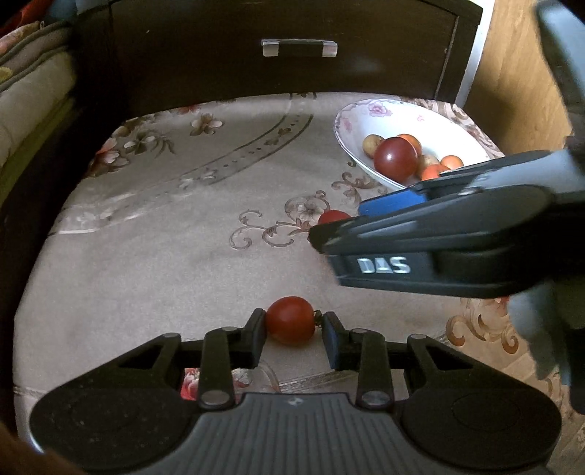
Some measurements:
Operator: How far does the camera sit from the point at <492, 325> in cm? A rough figure will do. Format: JSON
Robot: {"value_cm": 16}
Operator: The point at <291, 256> or the point at <228, 45>, farther from camera? Format: JSON
Robot: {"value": "point at <228, 45>"}
Operator: Which is more close to camera, the point at <251, 207> or the point at <425, 192>? Format: JSON
Robot: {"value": "point at <425, 192>"}
Operator: Out of the point at <185, 318> and the point at <243, 26>, which one is the farther away? Format: JSON
Robot: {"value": "point at <243, 26>"}
